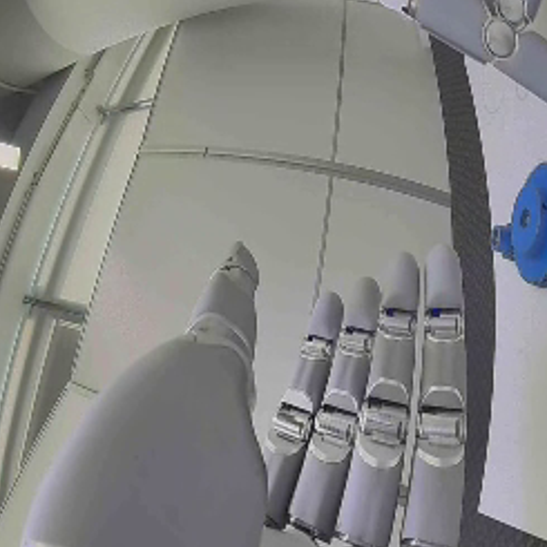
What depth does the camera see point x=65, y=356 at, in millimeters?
Approx. 1437 mm.
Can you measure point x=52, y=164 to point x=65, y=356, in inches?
Approx. 42.8 in.
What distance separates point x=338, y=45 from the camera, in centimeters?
Approx. 139.6 cm.
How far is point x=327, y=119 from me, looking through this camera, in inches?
Approx. 49.6 in.
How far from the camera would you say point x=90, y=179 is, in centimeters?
Approx. 185.4 cm.
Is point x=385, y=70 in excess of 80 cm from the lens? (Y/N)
Y.
